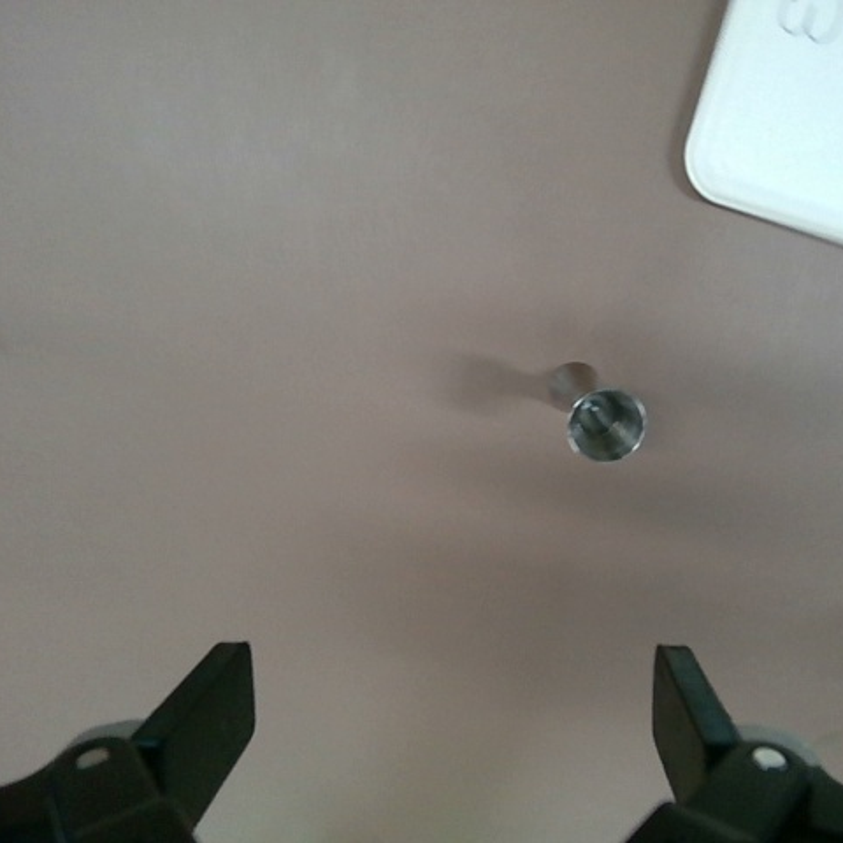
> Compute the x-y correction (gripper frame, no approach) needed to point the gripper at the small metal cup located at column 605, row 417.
7.7 cm right, then 4.7 cm up
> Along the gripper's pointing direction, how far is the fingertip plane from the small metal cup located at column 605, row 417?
~26.0 cm
